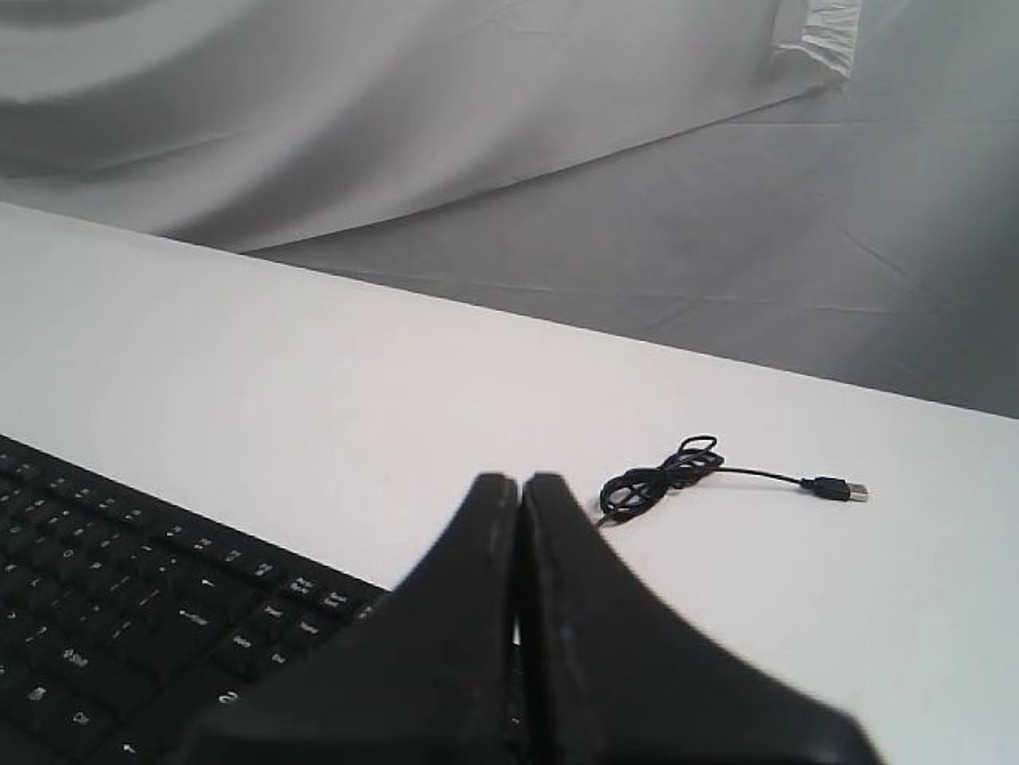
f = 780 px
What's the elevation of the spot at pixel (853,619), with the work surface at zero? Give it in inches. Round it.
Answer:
0 inches
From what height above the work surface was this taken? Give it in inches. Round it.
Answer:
11 inches
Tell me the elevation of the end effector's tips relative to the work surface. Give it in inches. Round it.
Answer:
8 inches
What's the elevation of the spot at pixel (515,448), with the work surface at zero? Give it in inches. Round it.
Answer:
0 inches
